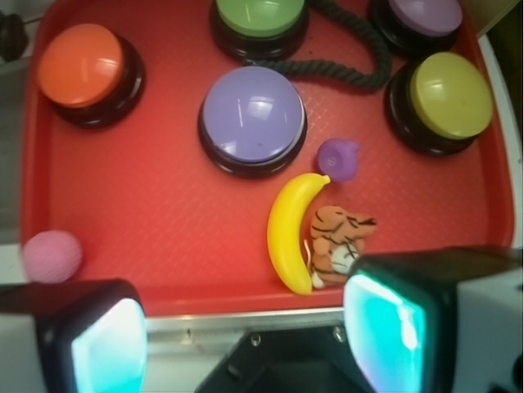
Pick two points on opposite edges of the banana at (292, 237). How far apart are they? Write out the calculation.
Actual size ≈ 8.2 cm
Edge pixels: (285, 283), (303, 173)
Apparent size = sqrt((303 - 285)^2 + (283 - 173)^2) = 111 px
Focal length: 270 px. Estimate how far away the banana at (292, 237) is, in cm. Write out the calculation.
Depth = focal length * actual size / apparent size = 270 * 8.2 / 111 = 19.9 cm
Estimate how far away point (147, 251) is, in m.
0.215
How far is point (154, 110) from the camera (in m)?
0.227
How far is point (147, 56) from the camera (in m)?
0.232
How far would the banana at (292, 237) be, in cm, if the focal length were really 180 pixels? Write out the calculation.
Depth = focal length * actual size / apparent size = 180 * 8.2 / 111 = 13.3 cm
